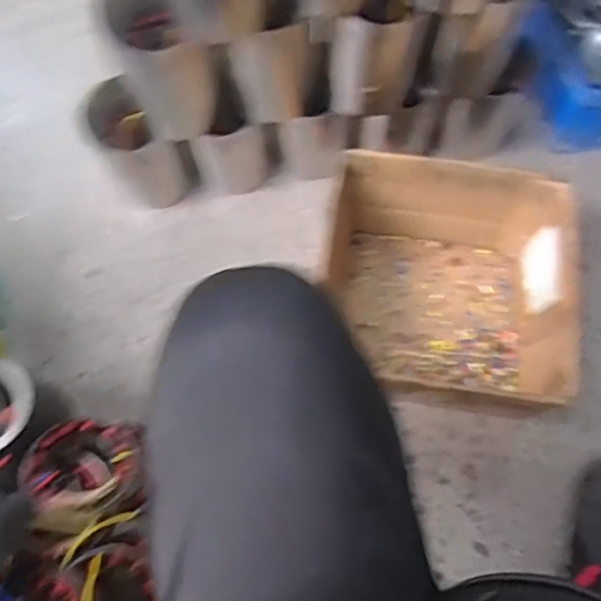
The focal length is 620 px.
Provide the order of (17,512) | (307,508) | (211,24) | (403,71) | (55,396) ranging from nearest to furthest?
(307,508) → (17,512) → (211,24) → (403,71) → (55,396)

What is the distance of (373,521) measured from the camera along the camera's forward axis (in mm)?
375

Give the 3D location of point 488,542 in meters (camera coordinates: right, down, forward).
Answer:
(0.238, 0.306, 0.783)

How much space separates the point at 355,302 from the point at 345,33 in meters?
0.344

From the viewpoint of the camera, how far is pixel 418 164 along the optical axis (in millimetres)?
783

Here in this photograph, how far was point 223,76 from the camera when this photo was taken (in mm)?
731

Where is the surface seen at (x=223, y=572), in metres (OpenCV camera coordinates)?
(-0.044, 0.153, 0.349)

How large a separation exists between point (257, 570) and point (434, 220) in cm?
62.2

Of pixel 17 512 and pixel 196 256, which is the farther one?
pixel 196 256

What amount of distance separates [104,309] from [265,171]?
312mm

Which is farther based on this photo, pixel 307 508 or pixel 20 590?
pixel 20 590

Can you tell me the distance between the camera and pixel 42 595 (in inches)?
25.75

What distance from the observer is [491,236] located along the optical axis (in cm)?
86.7

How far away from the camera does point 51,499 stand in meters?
0.663

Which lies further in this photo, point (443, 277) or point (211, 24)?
point (443, 277)

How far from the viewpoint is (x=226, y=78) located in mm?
736

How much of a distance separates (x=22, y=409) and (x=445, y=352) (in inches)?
20.95

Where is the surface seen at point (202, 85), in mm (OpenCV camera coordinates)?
(-116, -253, 728)

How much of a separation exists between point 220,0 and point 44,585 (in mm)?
634

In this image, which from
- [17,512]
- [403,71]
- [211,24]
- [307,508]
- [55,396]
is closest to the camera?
[307,508]

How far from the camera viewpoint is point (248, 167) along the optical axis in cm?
91.3

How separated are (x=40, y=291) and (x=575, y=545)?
78.3cm

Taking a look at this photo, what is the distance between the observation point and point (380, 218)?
34.60 inches
